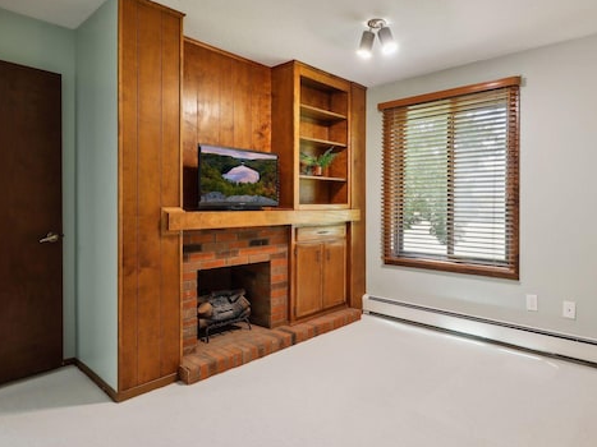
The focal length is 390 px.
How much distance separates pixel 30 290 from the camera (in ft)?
9.32

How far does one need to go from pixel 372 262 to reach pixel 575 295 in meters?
1.91

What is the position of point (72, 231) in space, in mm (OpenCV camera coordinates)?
(-1633, 58, 3043)

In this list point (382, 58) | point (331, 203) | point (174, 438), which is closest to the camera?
point (174, 438)

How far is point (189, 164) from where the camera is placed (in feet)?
10.5

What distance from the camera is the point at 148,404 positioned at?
245cm

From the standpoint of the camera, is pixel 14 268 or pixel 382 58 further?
pixel 382 58

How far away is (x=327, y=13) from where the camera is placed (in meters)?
2.60

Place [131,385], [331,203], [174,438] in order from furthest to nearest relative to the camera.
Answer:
1. [331,203]
2. [131,385]
3. [174,438]

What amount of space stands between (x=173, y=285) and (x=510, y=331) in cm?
267

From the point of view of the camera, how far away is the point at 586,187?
2.78 m

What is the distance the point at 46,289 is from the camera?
2907mm

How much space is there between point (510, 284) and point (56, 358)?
11.6ft

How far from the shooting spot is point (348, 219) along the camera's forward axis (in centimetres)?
402

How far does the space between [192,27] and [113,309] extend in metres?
2.00

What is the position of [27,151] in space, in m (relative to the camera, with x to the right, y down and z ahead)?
(-1.80, -0.49, 2.82)

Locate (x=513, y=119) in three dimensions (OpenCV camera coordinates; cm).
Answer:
(179, -87, 313)

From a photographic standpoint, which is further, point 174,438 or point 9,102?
point 9,102

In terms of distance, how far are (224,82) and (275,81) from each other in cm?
53

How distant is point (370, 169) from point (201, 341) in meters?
2.38

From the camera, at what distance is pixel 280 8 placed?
2.57 m

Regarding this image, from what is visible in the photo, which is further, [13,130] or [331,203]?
[331,203]

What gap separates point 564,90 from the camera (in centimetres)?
286
